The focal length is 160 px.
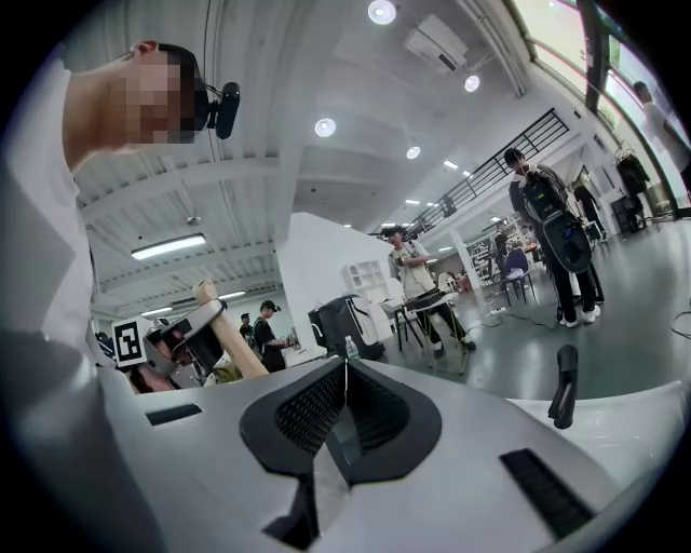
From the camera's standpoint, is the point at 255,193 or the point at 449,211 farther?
the point at 449,211

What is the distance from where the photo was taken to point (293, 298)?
8.714 ft

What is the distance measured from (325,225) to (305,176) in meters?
2.768

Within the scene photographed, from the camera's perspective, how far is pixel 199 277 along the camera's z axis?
3.043 meters

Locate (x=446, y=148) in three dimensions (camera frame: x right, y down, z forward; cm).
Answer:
(355.1, -457.9, 440.2)

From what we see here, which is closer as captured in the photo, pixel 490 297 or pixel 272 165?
pixel 272 165

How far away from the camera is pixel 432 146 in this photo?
14.535 ft

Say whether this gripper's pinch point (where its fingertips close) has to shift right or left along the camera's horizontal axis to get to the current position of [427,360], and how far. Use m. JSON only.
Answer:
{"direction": "right", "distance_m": 0.915}

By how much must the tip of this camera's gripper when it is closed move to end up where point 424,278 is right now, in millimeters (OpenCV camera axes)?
(862, -39, 1584)

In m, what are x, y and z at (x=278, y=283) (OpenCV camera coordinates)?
(-2.013, 0.197, 4.573)

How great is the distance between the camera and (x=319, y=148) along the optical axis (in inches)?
166.57

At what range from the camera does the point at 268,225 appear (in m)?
2.462

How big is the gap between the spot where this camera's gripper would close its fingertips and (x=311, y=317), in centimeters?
261.6

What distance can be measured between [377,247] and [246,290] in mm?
3785

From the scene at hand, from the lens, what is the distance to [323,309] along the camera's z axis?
2391mm

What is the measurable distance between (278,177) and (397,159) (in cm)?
568.8

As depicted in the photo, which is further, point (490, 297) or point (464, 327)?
point (490, 297)

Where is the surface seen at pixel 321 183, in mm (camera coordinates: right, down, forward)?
(-947, -3474, 5535)

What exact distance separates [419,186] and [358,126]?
11.884 feet

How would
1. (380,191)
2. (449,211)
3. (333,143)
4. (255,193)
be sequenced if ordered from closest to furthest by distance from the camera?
1. (255,193)
2. (333,143)
3. (449,211)
4. (380,191)

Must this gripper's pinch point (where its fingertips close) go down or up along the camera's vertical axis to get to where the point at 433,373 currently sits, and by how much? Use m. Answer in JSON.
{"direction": "down", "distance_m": 0.860}

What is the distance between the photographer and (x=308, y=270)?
3042mm

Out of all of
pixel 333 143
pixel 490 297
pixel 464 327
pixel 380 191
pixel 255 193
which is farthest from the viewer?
pixel 380 191

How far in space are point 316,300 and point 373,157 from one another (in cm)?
531.4

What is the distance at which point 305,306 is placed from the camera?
8.952 feet

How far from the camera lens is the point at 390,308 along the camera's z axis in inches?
93.44

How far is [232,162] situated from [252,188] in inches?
18.44
